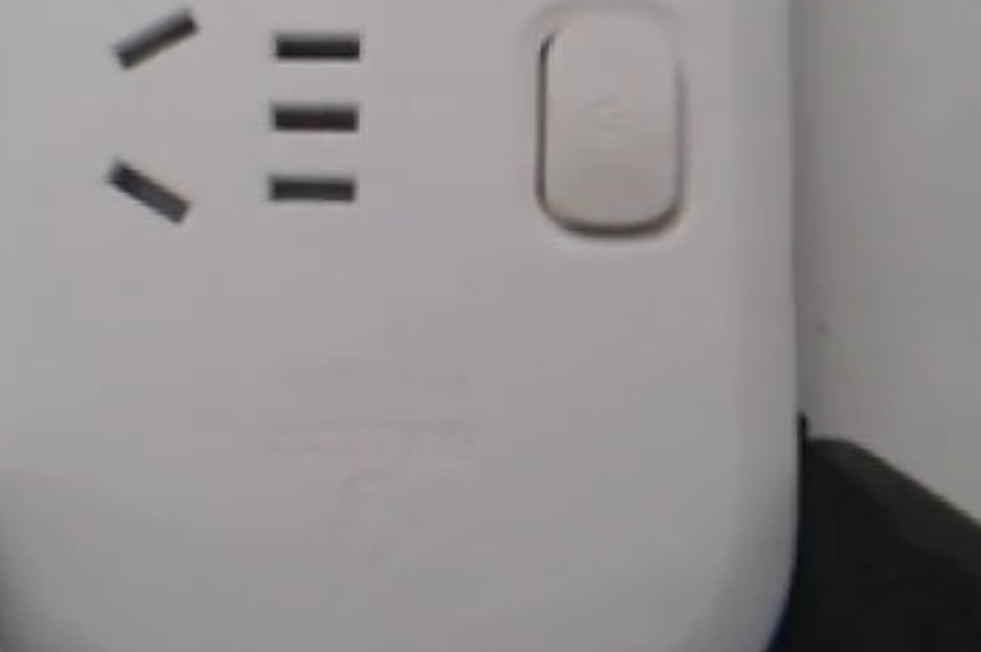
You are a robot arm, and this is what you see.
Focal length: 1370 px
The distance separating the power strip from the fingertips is 3.0 cm.
